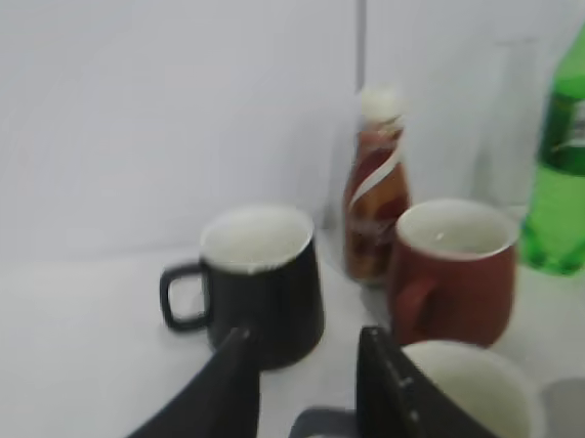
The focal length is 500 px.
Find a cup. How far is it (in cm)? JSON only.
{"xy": [258, 270], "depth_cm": 31.8}
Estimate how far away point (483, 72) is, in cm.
46.1
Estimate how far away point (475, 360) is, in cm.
24.9
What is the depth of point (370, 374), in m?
0.10
